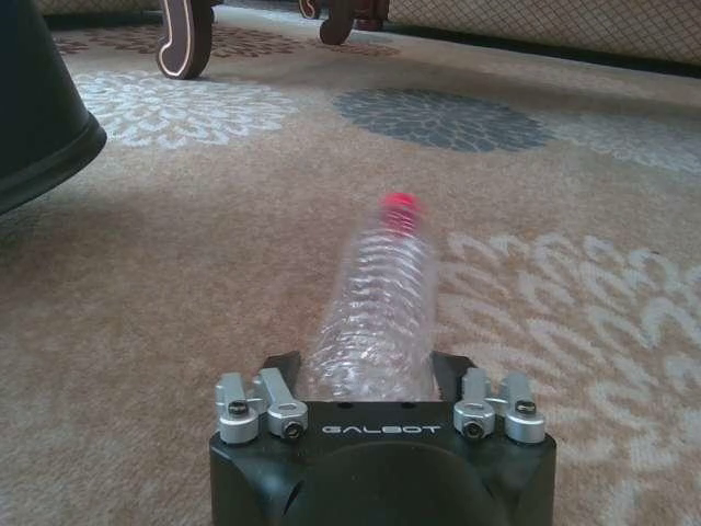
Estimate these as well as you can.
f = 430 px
Tell me how far into the scene the spot at pixel (x=642, y=130) sits, measured from the camera. Answer in metres. Just the number.
0.776
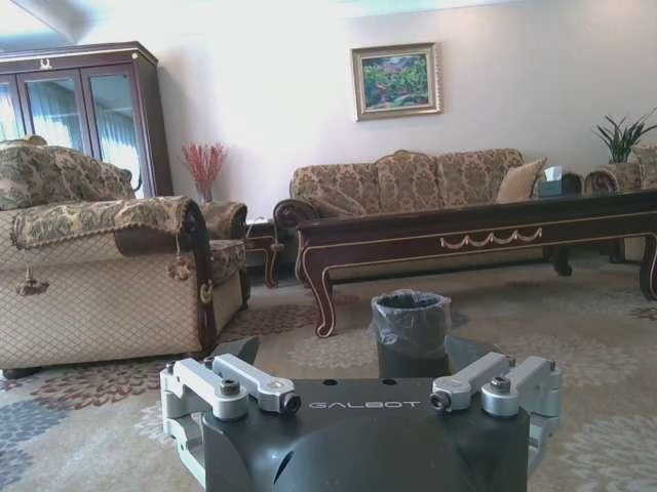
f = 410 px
Tell me how far into the scene the table near (x=484, y=231) sits, measured from the camera. Answer in metres. Just the number.
1.750
